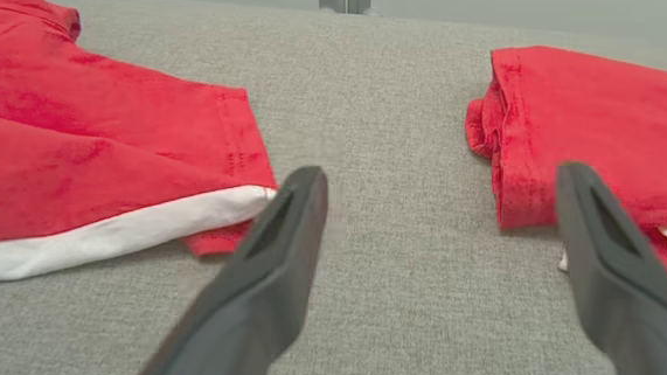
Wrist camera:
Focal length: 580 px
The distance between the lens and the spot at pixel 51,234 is 25.0 centimeters.
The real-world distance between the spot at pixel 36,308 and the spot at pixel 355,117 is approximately 17.6 centimeters.
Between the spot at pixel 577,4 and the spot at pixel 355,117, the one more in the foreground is the spot at pixel 355,117.
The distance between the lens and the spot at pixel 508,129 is 27.7 centimeters.
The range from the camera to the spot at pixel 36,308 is 23.9 centimeters.
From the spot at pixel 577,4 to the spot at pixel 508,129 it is 55.4 centimeters.
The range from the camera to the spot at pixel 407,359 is 21.6 centimeters.
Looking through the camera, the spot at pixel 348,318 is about 22.9 centimeters away.
